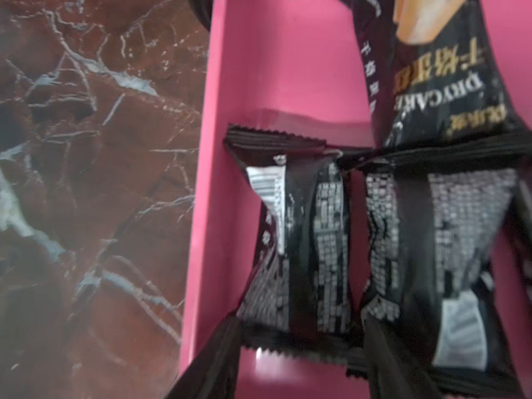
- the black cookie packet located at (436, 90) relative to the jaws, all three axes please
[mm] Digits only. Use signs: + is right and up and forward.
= [42, 72, 26]
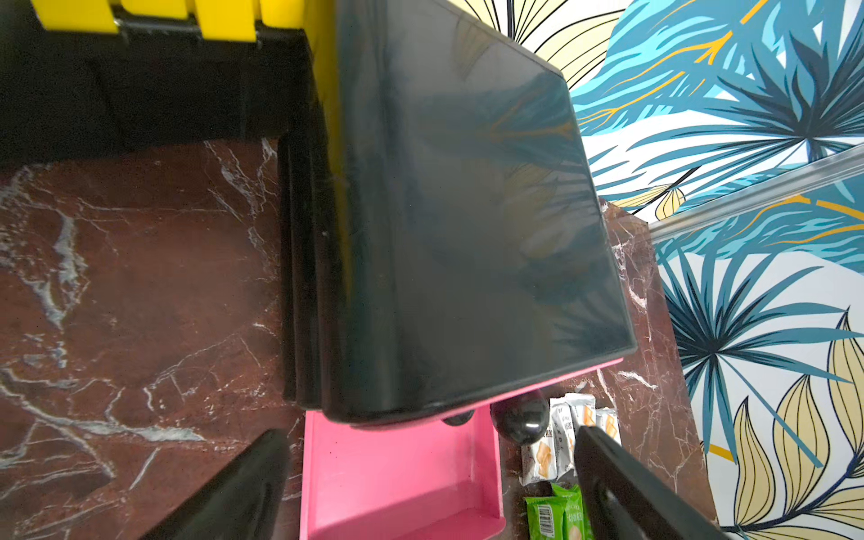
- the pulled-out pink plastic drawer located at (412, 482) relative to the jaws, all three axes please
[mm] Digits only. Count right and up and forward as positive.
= [-16, -185, 93]
